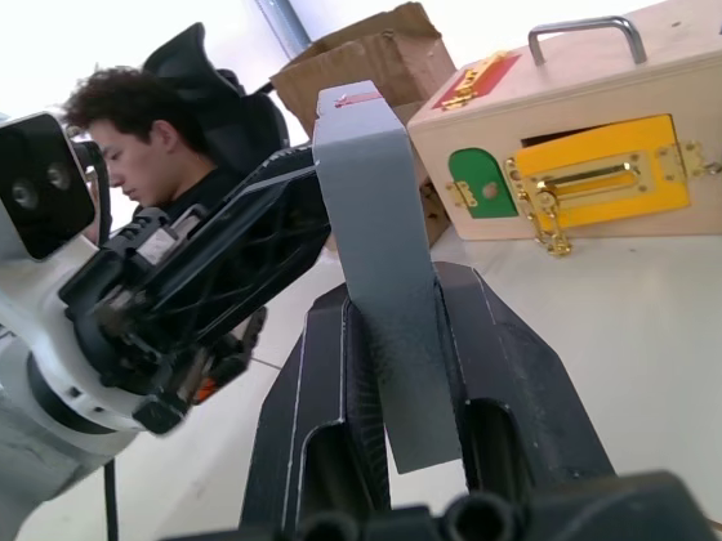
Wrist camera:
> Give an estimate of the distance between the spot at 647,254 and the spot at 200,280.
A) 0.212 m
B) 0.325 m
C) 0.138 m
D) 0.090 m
B
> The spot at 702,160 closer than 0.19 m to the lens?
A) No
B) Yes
A
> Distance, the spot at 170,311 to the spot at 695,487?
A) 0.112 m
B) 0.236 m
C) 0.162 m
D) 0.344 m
B
